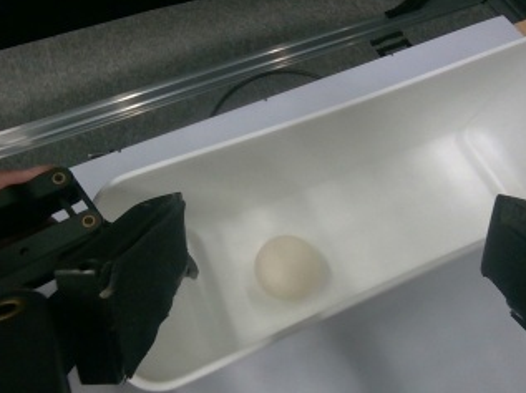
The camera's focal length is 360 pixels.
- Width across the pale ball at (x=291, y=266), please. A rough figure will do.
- The pale ball at (x=291, y=266) is roughly 5 centimetres across.
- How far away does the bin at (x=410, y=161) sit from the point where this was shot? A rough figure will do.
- The distance from the camera to the bin at (x=410, y=161) is 28 centimetres.
